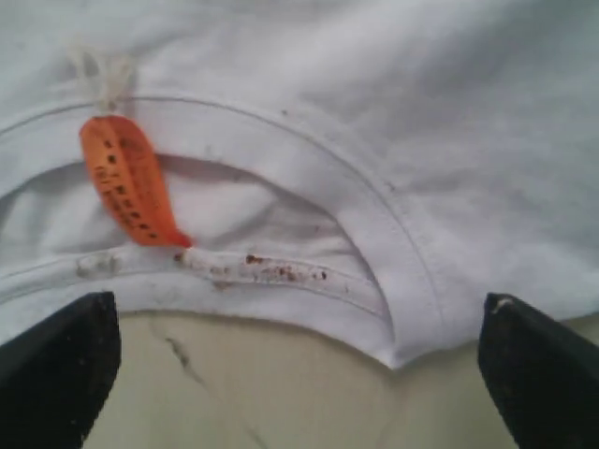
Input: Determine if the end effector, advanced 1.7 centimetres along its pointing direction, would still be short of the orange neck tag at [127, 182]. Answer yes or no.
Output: yes
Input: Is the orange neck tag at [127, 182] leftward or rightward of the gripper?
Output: left
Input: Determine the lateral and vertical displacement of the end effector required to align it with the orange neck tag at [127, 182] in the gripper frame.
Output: left: 5.4 centimetres, up: 2.8 centimetres
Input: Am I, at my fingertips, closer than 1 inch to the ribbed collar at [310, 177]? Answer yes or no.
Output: no
